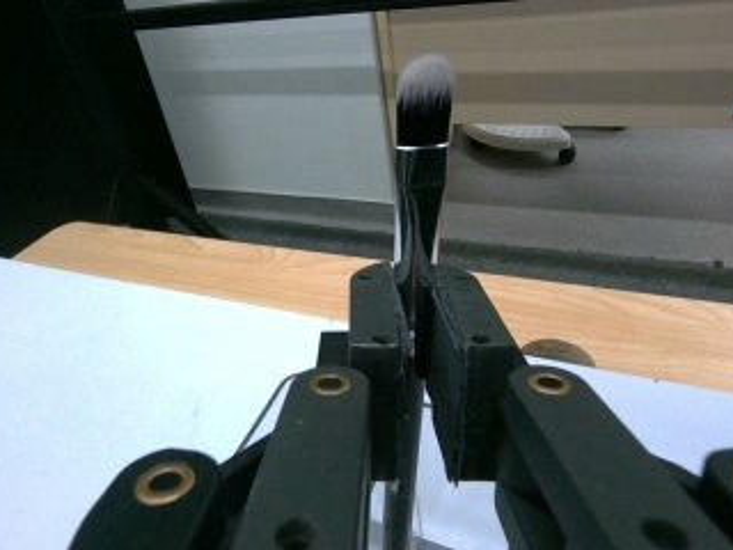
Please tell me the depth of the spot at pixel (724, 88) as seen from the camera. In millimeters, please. Estimated at 1057 millimeters.
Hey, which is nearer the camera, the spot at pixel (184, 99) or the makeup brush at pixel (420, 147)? The makeup brush at pixel (420, 147), by the look of it.
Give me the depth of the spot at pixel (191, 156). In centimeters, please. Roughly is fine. Estimated at 170 centimeters.
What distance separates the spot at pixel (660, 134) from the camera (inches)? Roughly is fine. 70 inches from the camera.
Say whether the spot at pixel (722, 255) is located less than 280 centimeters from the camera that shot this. Yes.
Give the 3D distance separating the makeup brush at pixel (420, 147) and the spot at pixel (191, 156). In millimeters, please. Roughly 1767 millimeters in a straight line.
